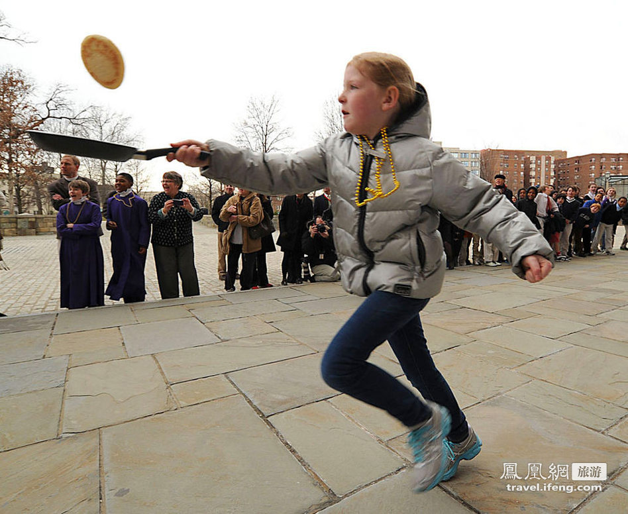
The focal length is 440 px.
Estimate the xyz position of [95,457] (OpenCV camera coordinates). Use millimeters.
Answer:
(-1057, 967, 2145)

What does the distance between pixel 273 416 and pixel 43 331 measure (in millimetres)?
3165

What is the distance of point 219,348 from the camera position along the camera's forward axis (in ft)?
12.5

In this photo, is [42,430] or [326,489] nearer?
[326,489]

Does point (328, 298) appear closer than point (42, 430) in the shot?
No

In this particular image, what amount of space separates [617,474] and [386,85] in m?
1.94

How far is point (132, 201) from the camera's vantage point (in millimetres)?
5926

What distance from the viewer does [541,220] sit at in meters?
10.0

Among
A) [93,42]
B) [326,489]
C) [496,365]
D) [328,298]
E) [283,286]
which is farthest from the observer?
[283,286]

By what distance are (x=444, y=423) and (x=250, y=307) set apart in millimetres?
4031

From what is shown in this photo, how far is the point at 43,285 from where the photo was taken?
830 centimetres

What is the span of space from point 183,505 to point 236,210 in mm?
5510

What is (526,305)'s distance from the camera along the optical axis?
18.3 feet

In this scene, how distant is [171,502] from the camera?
180 cm

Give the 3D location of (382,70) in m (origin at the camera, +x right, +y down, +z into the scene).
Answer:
(0.24, -0.66, 1.57)

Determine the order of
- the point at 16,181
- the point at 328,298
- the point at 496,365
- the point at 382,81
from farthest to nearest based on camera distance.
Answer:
the point at 16,181, the point at 328,298, the point at 496,365, the point at 382,81

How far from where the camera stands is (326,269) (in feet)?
25.4

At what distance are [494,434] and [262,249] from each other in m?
5.35

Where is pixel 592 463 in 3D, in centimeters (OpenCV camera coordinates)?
(128, 95, 204)

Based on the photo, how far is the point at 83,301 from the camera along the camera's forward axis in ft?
18.6

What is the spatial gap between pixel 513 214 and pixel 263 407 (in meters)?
1.82

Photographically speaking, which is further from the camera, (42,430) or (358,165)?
(42,430)

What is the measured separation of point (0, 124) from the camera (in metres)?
21.2
